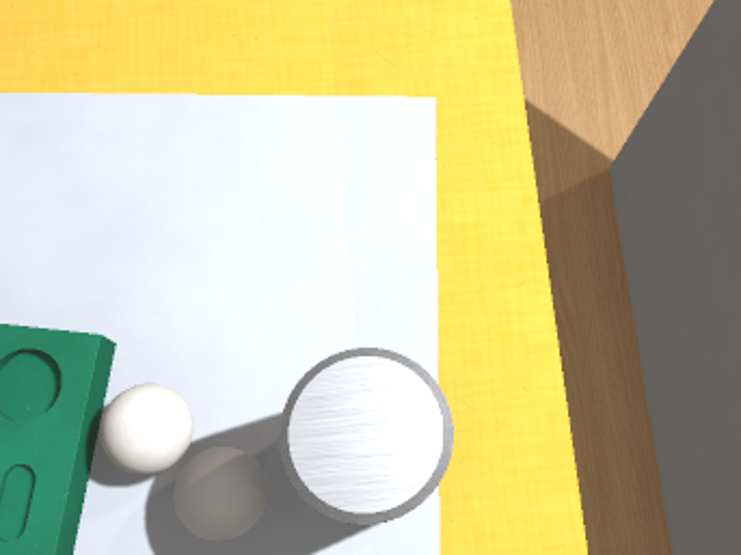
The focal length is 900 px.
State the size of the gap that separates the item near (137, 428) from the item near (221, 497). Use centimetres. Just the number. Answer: 0.5
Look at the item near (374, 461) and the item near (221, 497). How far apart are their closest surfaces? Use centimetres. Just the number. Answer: 2.0
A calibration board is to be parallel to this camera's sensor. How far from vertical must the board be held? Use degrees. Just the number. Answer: 76
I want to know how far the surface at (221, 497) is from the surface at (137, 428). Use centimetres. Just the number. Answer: 5.0
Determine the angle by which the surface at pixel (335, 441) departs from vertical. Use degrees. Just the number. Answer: 90
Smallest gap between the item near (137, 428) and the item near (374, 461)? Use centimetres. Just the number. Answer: 5.4
